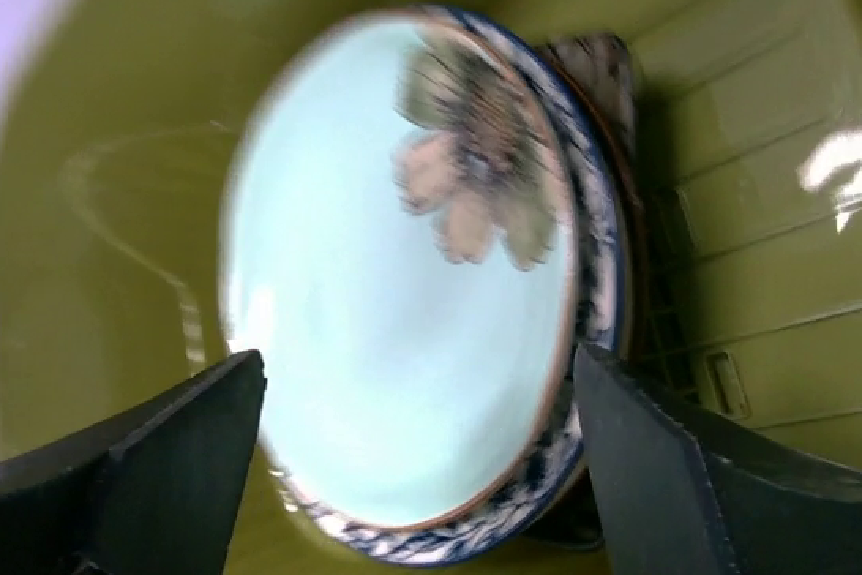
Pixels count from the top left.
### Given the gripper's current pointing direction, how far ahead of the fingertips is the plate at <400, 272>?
Approx. 3.0 in

